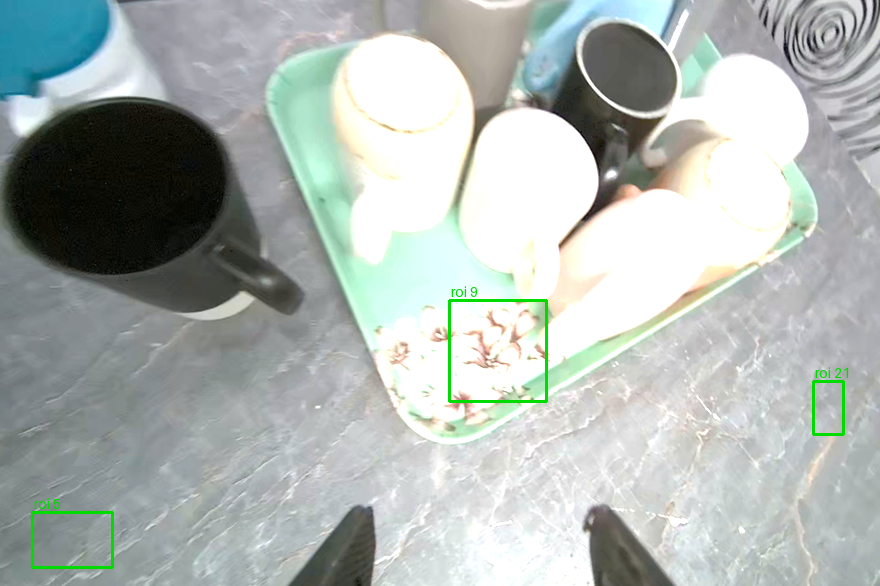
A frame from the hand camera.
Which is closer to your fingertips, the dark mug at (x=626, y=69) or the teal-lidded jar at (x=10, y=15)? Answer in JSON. {"result": "dark mug"}
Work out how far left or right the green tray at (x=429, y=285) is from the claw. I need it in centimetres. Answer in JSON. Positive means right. {"right_cm": -3.7}
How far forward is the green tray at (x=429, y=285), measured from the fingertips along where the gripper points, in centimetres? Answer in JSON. {"result_cm": 21.0}
